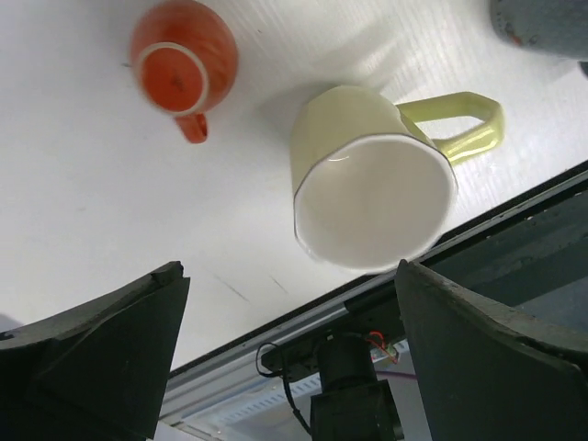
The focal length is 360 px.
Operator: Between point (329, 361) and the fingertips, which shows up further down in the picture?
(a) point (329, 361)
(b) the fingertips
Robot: a
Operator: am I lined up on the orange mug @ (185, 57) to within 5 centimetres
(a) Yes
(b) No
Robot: b
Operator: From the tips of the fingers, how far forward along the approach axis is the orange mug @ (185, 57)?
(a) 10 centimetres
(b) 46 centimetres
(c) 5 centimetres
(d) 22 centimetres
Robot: a
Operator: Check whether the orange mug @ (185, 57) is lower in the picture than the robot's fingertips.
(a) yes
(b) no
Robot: b
